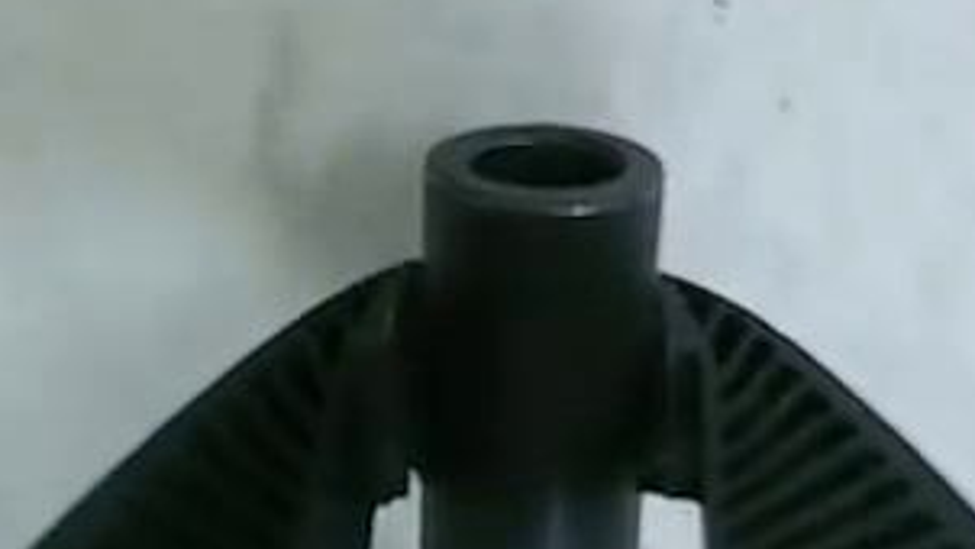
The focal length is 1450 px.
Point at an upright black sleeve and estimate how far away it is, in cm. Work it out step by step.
Location: (543, 227)
Endpoints: (411, 368), (663, 368)
Size in pixels = 663 − 411 = 252 px
Real size ≈ 2.1 cm
Distance from the camera = focal length × real size / size in pixels = 1450 × 2.1 / 252 = 12.1 cm
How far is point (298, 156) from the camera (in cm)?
13.7
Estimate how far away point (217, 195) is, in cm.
13.8
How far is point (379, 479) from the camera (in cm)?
11.8
